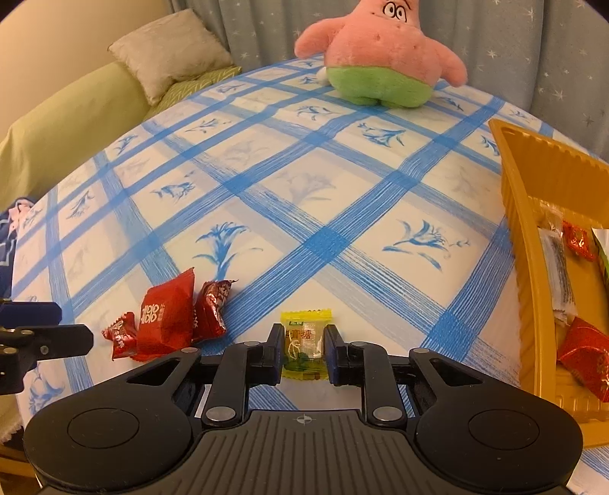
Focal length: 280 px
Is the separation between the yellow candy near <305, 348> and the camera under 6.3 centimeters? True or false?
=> False.
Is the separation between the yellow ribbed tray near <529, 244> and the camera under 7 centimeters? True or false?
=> False.
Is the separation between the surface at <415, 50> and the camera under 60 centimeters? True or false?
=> True.
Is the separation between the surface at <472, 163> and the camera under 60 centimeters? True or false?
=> True.
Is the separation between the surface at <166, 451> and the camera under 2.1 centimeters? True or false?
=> False.
